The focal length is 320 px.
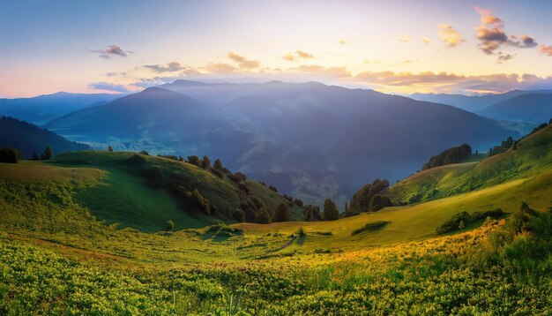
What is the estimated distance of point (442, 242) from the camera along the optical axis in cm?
2914

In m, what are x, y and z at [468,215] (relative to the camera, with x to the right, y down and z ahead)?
(22.43, 6.72, 37.31)

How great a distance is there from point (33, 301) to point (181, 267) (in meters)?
13.2

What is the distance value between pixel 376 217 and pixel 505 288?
5268 cm

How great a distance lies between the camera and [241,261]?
129 feet

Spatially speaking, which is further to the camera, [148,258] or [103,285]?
[148,258]

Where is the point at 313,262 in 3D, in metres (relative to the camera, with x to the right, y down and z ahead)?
(3.67, 10.23, 31.39)

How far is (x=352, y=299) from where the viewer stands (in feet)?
63.1

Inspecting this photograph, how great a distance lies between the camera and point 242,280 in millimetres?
23969

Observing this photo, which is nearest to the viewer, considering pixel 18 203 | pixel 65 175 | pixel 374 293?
pixel 374 293

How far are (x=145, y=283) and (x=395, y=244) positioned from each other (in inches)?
1097

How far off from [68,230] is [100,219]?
14.9 meters

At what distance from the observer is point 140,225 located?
7119cm

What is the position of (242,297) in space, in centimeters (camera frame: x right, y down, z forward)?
(-221, 910, 2086)

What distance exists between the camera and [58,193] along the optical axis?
219ft

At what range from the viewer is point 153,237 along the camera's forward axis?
59.3 m

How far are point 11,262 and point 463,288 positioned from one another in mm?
29747

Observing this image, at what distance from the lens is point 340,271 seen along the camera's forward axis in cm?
2516

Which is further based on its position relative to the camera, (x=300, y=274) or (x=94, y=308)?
(x=300, y=274)

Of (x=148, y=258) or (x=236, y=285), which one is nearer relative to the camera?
(x=236, y=285)

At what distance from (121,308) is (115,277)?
6.74 metres

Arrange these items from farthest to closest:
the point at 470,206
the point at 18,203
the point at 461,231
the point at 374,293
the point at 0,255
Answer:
the point at 18,203 > the point at 470,206 > the point at 461,231 > the point at 0,255 > the point at 374,293

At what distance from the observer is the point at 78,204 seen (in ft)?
221
